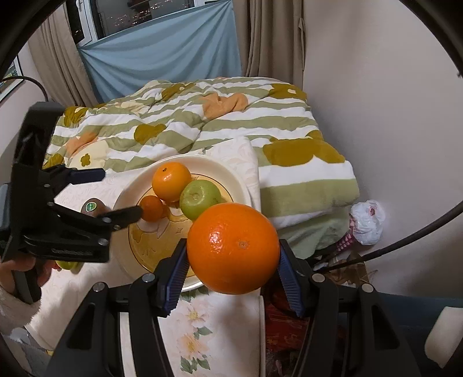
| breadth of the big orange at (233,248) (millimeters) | 57 |
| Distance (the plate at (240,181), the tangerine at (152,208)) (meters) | 0.12 |
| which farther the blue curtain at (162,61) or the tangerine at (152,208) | blue curtain |
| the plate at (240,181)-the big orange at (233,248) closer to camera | big orange |
